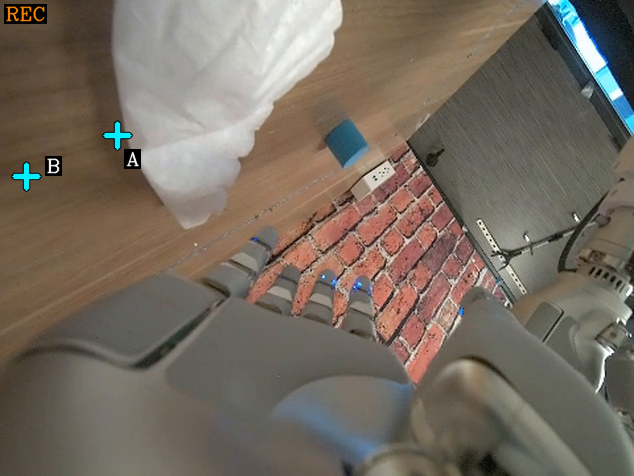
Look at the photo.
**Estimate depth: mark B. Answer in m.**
0.132 metres

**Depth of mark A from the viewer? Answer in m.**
0.144 metres

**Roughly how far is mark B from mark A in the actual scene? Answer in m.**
0.035 metres

